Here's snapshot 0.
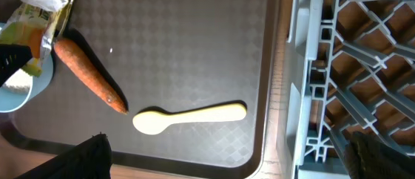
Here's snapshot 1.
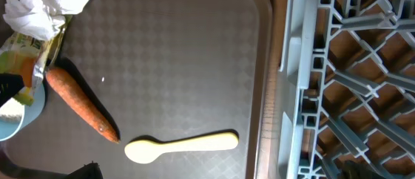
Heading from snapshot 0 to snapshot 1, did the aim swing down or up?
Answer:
up
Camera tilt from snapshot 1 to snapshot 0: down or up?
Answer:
down
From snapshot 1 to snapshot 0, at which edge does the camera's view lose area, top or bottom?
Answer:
top
